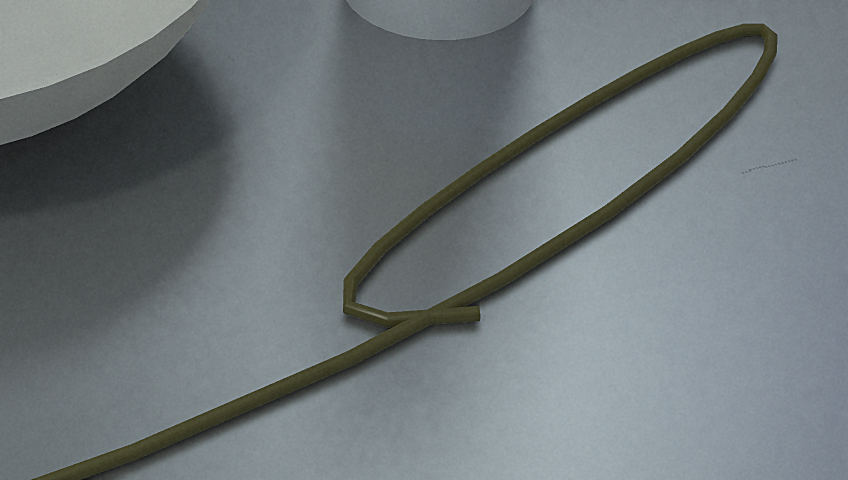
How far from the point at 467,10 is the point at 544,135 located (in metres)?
0.053

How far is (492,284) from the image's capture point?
45.9 centimetres

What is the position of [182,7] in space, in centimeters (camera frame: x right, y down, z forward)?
(-6.2, -6.0, 47.0)

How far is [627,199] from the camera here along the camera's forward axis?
485 millimetres

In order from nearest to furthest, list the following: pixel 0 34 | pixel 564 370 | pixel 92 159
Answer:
pixel 564 370
pixel 92 159
pixel 0 34

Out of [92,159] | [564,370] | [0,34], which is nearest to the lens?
[564,370]

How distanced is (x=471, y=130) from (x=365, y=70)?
40 mm

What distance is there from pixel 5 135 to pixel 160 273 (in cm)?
5.2

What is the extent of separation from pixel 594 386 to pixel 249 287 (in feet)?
0.297

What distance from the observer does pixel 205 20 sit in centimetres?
54.5

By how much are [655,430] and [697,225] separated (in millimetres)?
75

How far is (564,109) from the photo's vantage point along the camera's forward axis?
0.512 m

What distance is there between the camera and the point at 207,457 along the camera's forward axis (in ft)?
1.371

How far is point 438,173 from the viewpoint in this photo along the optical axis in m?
0.495

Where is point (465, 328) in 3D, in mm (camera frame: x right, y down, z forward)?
(10, 22, 451)

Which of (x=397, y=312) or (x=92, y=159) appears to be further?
(x=92, y=159)

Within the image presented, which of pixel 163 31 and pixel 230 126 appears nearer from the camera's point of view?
pixel 163 31

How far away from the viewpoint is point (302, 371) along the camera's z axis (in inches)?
17.08

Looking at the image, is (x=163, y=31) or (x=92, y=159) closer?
(x=163, y=31)

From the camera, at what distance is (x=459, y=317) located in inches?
17.73

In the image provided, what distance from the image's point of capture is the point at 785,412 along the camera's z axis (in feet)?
1.422

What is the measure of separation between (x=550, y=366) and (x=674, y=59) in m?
0.130

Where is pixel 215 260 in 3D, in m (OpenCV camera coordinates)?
(-0.053, 0.005, 0.467)
